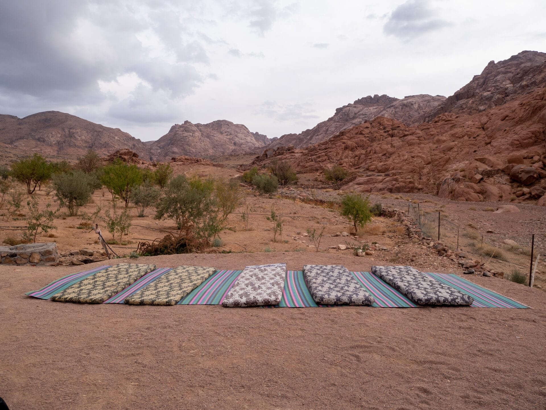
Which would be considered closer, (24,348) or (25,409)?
(25,409)

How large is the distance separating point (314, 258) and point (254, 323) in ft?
10.7

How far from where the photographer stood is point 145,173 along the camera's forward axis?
22641mm

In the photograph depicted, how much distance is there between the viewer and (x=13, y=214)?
1130cm

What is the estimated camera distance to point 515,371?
2500 millimetres

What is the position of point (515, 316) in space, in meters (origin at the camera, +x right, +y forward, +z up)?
(3.06, 3.55, -1.41)

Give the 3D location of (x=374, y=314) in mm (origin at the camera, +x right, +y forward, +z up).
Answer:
(1288, 3580, -1396)

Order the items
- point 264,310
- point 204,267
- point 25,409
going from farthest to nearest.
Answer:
point 204,267
point 264,310
point 25,409

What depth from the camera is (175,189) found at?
11.8m

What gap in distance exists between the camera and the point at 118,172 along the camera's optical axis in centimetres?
1692

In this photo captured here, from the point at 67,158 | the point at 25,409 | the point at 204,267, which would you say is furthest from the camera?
the point at 67,158

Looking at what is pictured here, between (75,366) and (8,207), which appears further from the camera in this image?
(8,207)

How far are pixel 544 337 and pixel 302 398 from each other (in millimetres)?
2870

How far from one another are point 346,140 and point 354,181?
1961cm

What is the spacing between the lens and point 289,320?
3.44 metres

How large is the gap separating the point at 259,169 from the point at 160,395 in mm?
51925

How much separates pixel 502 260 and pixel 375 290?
6.16 m

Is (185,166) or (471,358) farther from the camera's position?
(185,166)

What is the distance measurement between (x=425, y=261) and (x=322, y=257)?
2723 millimetres

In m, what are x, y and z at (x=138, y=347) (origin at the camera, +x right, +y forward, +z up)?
(-1.38, 2.89, -1.46)

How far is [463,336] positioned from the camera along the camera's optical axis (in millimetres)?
3111

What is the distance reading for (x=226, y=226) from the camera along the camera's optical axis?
485 inches

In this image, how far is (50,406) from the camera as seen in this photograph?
83.4 inches
